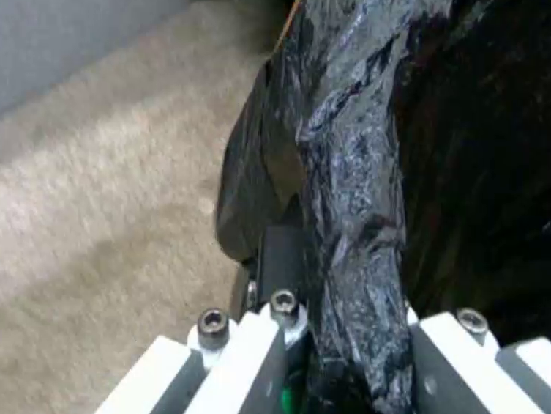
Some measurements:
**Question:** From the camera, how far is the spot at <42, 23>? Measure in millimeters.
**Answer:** 410

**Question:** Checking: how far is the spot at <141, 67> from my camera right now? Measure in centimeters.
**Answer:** 59.7

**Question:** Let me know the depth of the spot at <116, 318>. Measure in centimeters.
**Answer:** 40.2

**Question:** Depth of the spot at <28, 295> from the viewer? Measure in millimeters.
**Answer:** 371

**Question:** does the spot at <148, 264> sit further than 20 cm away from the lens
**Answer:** Yep

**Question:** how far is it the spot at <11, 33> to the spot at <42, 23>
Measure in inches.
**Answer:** 1.5

